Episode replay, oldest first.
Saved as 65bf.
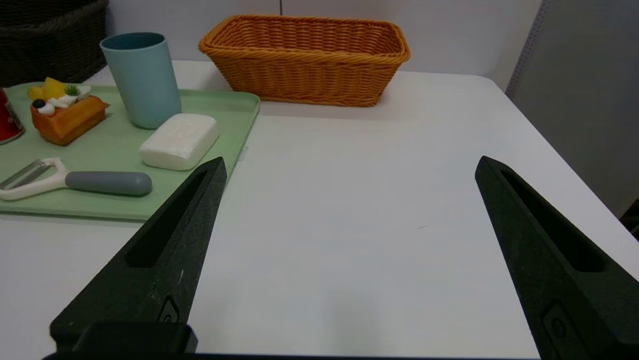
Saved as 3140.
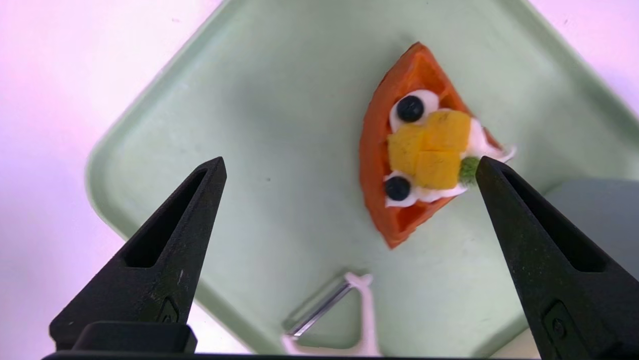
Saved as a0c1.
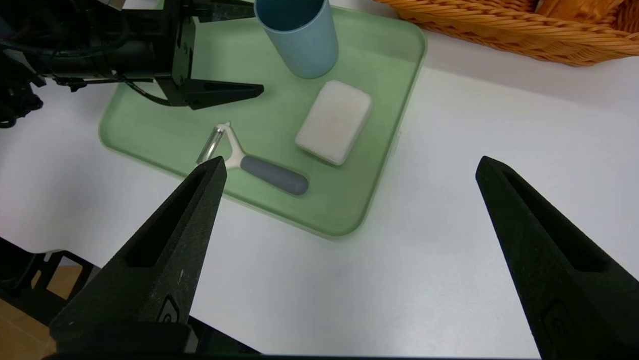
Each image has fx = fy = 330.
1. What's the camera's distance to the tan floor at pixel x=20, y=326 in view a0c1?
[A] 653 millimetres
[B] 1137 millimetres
B
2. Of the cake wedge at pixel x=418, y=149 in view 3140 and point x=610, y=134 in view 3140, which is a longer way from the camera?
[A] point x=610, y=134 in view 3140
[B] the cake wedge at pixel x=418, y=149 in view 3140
A
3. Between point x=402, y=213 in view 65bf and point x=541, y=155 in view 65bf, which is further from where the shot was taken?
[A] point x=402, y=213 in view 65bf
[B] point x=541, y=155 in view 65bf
B
